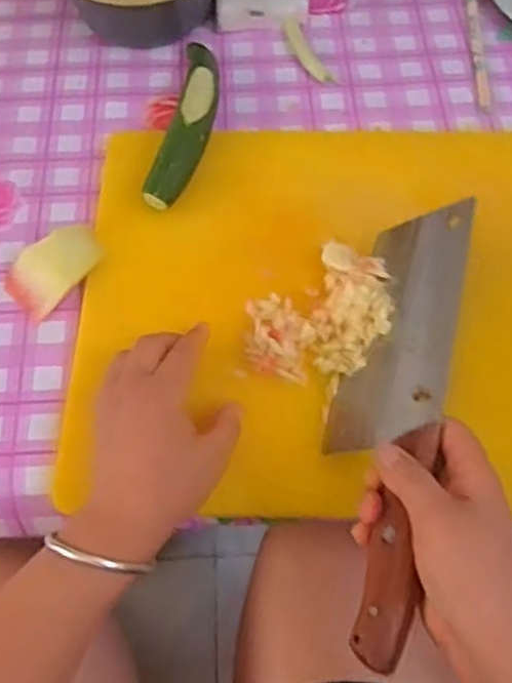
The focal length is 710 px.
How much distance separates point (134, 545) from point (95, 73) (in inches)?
18.28

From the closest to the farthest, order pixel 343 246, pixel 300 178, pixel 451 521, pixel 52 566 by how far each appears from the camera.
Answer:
pixel 451 521 < pixel 52 566 < pixel 343 246 < pixel 300 178

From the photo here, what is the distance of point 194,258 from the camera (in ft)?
1.845

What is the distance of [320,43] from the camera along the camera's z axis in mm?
690

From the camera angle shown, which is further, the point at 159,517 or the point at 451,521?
the point at 159,517

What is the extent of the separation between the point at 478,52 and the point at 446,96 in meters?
0.069

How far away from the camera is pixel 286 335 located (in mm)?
521

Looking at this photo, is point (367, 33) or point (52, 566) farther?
point (367, 33)

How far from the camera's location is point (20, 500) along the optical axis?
502 millimetres

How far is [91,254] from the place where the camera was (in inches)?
22.18

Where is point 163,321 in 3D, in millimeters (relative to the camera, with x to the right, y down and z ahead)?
(-70, -16, 539)

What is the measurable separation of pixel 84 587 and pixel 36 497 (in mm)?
118

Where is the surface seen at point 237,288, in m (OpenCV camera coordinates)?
(-0.014, -0.041, 0.549)

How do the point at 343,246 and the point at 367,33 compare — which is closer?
the point at 343,246

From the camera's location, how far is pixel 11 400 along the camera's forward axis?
0.524m

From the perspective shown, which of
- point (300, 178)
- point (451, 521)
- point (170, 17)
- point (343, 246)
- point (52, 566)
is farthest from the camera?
point (170, 17)

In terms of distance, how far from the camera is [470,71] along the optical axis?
0.668 m

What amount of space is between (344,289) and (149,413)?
0.182m

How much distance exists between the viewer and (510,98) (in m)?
0.652

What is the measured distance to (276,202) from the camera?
0.587m

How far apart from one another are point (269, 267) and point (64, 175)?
0.679 ft

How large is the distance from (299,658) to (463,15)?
618 mm

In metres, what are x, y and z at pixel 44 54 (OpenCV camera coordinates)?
(-0.210, -0.285, 0.694)
